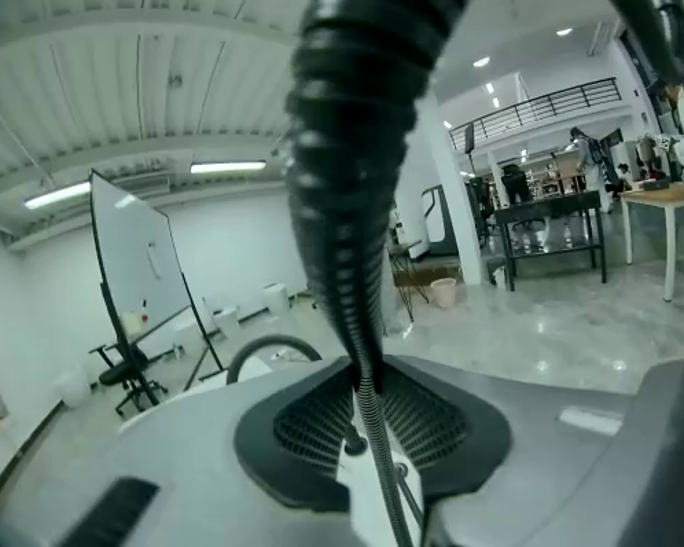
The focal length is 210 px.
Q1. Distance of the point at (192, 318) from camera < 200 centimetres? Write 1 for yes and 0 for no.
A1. 0

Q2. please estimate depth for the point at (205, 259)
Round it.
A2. 356 centimetres

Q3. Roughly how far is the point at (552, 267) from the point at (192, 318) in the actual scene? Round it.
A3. 525 centimetres

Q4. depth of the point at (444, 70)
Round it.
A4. 199 centimetres

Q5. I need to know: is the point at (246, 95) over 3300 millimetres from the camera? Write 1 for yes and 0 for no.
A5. 0

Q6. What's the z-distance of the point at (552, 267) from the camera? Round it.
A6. 184 centimetres

